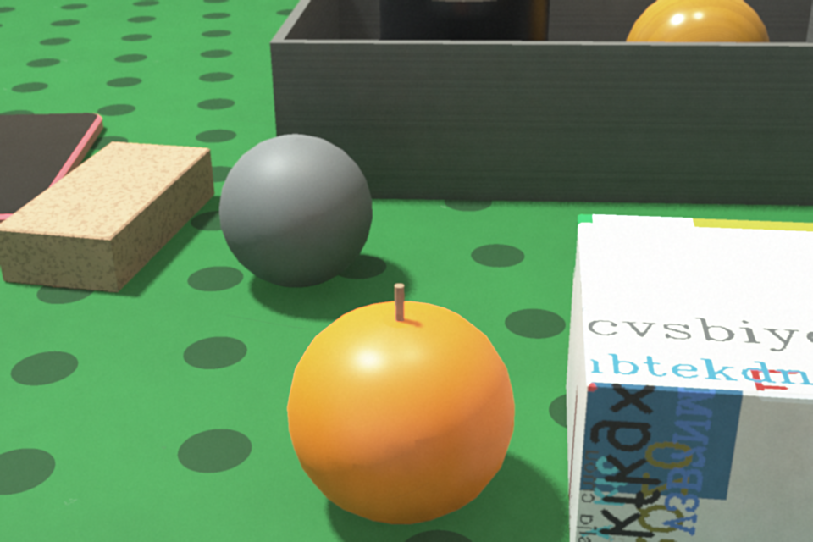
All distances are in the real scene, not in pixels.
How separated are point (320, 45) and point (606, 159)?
0.462 feet

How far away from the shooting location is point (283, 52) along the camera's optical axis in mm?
471

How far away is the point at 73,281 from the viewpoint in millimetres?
418

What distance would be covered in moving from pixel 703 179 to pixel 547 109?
0.264ft

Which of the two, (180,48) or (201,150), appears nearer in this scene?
(201,150)

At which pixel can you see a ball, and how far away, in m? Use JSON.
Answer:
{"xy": [295, 211], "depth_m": 0.383}

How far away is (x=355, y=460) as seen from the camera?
0.862 feet

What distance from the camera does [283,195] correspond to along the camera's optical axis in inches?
15.06

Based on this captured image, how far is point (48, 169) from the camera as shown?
517mm

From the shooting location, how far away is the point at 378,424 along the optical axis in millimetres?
260

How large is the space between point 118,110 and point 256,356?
0.308 metres

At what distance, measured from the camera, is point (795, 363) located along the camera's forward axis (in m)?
0.244

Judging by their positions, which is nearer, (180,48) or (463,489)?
(463,489)

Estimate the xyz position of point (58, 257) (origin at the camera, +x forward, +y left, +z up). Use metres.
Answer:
(0.414, 0.138, 0.006)

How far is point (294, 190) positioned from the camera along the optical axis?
0.383m

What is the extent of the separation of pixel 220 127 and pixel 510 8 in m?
0.189

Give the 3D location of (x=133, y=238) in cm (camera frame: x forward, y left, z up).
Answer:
(42.5, 11.1, 1.3)

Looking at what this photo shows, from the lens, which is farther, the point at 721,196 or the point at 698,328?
the point at 721,196
